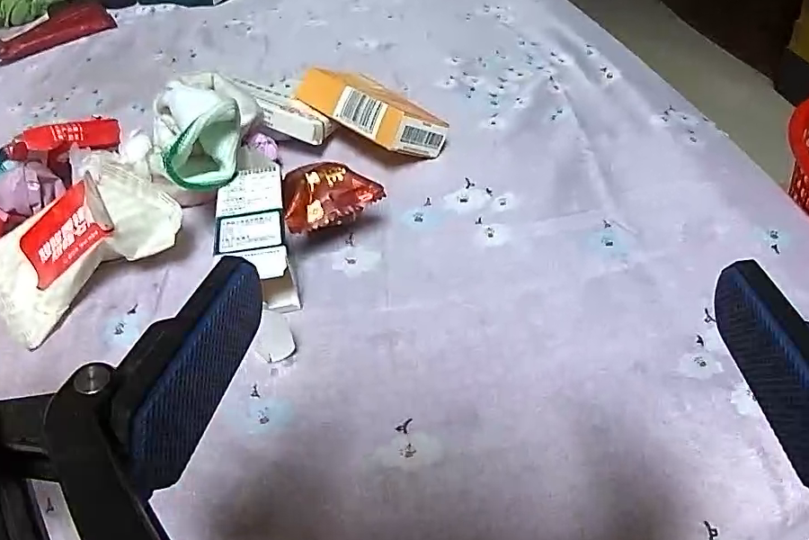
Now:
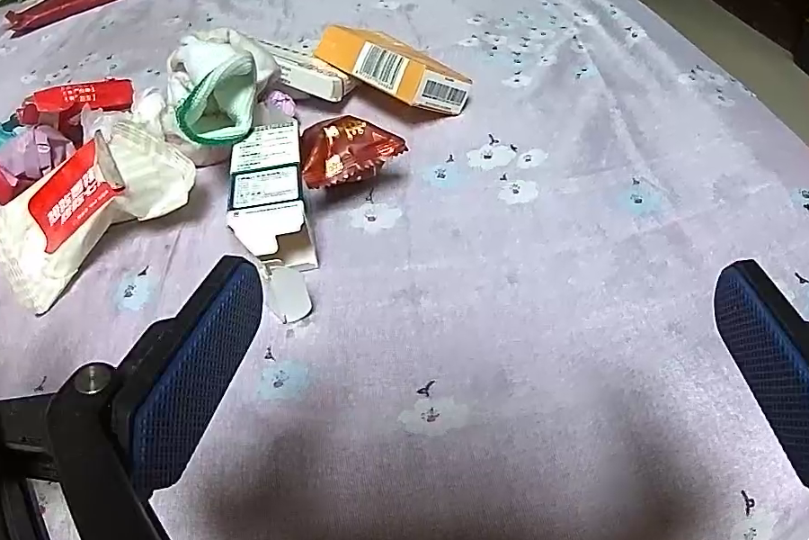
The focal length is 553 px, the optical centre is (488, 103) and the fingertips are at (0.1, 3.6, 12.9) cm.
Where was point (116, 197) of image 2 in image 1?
[105, 238]
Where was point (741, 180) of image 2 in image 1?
[709, 220]
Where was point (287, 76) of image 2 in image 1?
[269, 118]
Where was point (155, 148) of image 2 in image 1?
[142, 189]
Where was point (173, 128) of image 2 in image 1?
[160, 169]
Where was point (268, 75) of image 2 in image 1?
[251, 118]
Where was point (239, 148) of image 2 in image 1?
[224, 192]
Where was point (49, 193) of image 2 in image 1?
[40, 231]
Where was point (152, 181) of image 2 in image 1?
[139, 221]
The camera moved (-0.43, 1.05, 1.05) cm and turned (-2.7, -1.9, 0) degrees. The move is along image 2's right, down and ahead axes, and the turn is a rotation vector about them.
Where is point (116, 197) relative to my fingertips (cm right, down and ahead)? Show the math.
Match in image 1: (105, 238)
Lens distortion: too large to triangulate
Estimated depth ≈ 20.8 cm
Right of the camera ≈ -17.0 cm
Down from the camera ≈ 4.3 cm
From the fingertips = (right, down, depth) - fingertips = (-17.0, 4.3, 20.8) - (0.1, 3.6, 12.9) = (-17.1, 0.7, 7.9) cm
If I closed now, would that point be between the fingertips? no
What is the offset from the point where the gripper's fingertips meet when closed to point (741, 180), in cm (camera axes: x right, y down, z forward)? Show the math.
Match in image 1: (709, 220)
Lens distortion: too large to triangulate
Estimated depth ≈ 26.8 cm
Right of the camera ≈ 13.3 cm
Down from the camera ≈ 4.0 cm
From the fingertips = (right, down, depth) - fingertips = (13.3, 4.0, 26.8) - (0.1, 3.6, 12.9) = (13.2, 0.4, 13.9) cm
If I closed now, would that point be between the fingertips? no
